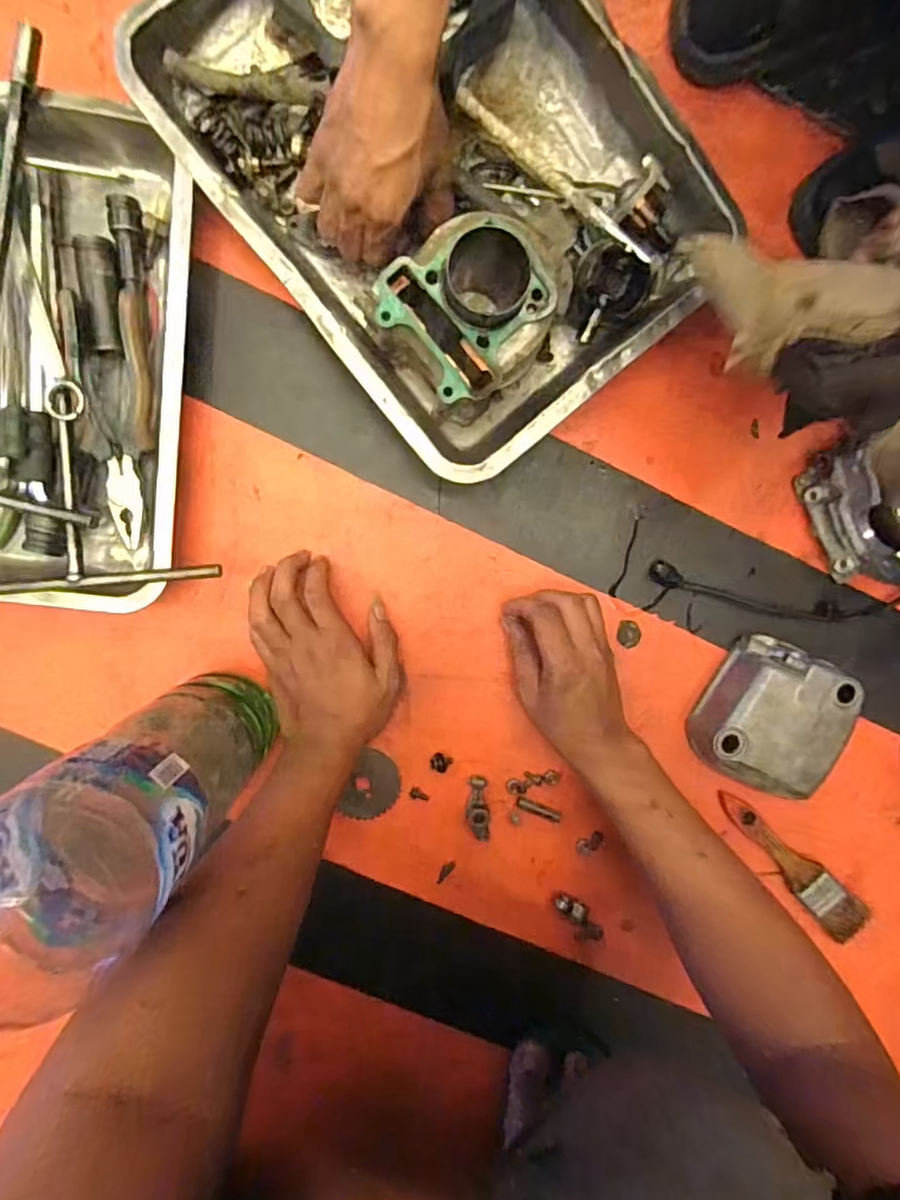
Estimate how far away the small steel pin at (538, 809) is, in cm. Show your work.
Edge pixels: (515, 800), (561, 818)
Actual size across the view ≈ 4.1 cm
Size in the image = √((561 − 515)² + (818 − 800)²) = 49 px
Focal length ≈ 580 px
Depth = focal length × actual size / size in the image = 580 × 4.1 / 49 = 48.5 cm
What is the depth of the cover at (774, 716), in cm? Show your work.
Edge pixels: (708, 682), (841, 754)
Actual size across the view ≈ 12.2 cm
Size in the image = √((841 − 708)² + (754 − 682)²) = 151 px
Depth = focal length × actual size / size in the image = 580 × 12.2 / 151 = 46.9 cm
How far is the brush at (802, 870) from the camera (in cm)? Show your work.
Edge pixels: (718, 792), (859, 933)
Actual size across the view ≈ 17.3 cm
Size in the image = √((859 − 718)² + (933 − 792)²) = 199 px
Depth = focal length × actual size / size in the image = 580 × 17.3 / 199 = 50.4 cm
